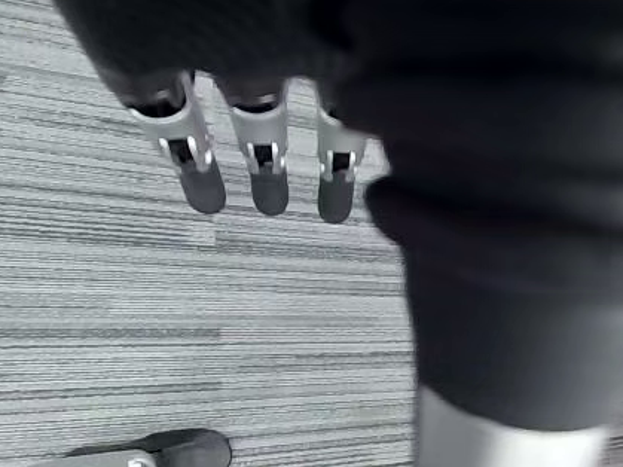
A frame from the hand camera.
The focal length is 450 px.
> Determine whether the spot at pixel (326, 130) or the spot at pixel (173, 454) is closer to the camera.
The spot at pixel (326, 130).
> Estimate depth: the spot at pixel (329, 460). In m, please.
0.583 meters.
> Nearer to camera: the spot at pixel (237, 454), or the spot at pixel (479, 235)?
The spot at pixel (479, 235).
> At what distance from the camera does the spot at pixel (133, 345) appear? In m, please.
0.549 meters.
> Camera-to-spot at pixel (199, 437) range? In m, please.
0.526 meters.
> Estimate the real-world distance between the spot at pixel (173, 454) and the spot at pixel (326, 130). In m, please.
0.486 meters.
